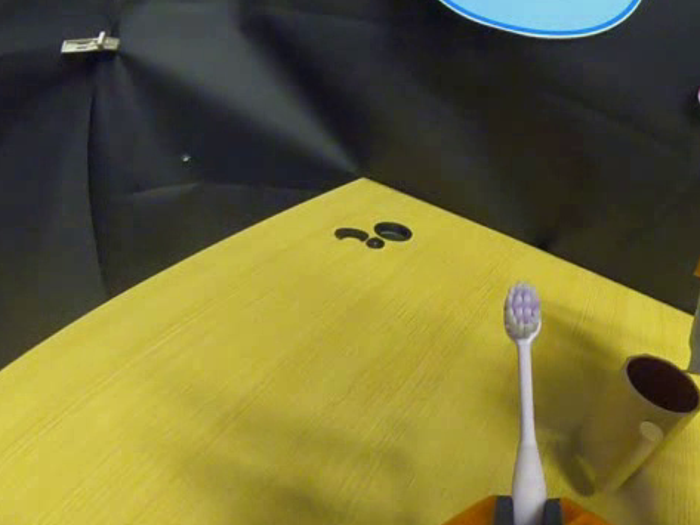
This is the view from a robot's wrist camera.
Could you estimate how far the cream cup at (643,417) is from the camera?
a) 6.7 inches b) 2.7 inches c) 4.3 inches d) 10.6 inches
d
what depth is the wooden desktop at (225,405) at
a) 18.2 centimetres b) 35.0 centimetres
b
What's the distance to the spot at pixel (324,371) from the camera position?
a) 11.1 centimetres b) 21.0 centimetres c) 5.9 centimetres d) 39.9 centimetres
d
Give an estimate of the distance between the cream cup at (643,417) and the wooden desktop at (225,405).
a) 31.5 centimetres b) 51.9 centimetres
a
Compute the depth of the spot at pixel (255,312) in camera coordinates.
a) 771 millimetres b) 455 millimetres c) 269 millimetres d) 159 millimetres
b
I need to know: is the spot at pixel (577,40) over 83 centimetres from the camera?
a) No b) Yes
a
